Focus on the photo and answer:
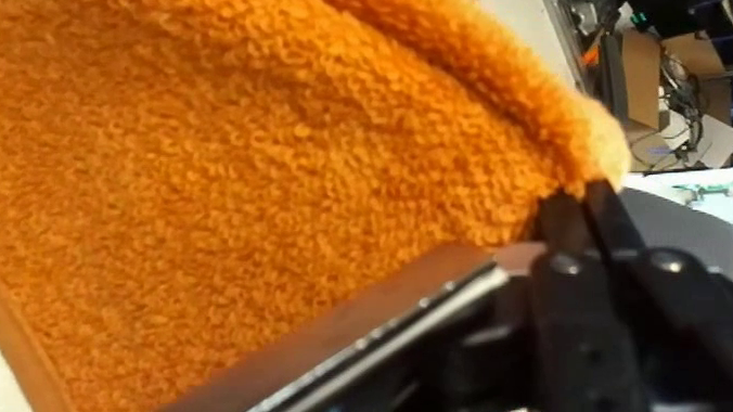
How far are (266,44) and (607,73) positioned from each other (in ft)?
4.61

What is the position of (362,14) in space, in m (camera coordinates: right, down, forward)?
(-0.001, -0.038, 0.157)

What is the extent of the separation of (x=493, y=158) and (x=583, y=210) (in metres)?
0.02

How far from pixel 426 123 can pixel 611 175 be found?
0.04 m

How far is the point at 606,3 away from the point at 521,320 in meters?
2.97

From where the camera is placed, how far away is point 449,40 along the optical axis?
152mm

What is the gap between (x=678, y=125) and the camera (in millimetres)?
2857

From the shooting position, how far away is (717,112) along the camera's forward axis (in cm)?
300.4

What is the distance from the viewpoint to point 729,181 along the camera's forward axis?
10.239ft

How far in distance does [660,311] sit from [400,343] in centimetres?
3.6

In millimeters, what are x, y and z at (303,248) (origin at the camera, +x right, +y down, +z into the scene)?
(-12, 8, 163)

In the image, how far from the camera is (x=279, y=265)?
16.5 cm

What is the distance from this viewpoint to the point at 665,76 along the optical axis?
2.87 metres

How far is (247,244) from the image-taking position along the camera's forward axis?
0.17 m

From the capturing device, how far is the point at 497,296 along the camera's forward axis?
11.6cm

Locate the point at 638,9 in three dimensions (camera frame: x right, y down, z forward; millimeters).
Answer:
(1038, -753, 2915)

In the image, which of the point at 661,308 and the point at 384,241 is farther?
the point at 384,241

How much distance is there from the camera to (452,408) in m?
0.11

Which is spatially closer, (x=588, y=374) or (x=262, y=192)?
(x=588, y=374)

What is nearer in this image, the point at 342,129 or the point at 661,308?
the point at 661,308
